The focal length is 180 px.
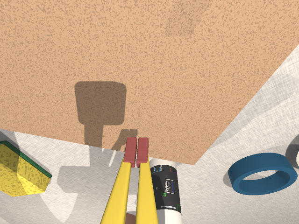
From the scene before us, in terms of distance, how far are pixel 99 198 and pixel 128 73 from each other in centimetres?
36.4

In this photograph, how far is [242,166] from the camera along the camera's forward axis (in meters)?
0.276

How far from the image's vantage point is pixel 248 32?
0.108m

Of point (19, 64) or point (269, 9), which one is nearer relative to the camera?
point (269, 9)

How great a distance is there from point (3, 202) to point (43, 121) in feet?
1.356

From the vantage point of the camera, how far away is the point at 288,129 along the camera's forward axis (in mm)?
236

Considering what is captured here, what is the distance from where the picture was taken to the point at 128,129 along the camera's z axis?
0.557ft

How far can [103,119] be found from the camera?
162 mm

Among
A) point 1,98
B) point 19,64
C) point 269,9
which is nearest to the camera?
point 269,9

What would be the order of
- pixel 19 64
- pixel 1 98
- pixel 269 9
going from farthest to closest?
pixel 1 98 → pixel 19 64 → pixel 269 9

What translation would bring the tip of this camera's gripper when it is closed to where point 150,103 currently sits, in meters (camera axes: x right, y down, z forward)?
(0.009, -0.026, 0.028)

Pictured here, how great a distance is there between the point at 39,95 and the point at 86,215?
0.443 m

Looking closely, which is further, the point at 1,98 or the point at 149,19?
the point at 1,98

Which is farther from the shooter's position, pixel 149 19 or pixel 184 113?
pixel 184 113

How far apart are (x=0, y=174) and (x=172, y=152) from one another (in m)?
0.266

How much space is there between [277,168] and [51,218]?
0.561 m

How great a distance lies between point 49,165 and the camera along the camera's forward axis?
306mm

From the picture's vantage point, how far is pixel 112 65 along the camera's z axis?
0.125m

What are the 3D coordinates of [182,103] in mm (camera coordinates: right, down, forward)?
(28, -7, 147)

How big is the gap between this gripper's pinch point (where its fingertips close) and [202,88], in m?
0.064

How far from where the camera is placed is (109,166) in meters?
0.307

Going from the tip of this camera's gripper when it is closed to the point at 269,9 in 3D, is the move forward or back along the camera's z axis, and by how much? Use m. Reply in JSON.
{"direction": "back", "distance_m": 0.020}

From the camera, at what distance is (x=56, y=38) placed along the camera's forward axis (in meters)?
0.114

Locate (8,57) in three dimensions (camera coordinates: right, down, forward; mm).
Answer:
(-99, -38, 123)

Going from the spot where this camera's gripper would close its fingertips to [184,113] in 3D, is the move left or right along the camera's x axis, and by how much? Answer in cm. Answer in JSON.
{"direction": "right", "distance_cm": 3.8}

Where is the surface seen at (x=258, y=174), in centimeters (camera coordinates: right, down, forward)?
(19.5, 11.1, 31.3)

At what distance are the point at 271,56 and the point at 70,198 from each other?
0.451 m
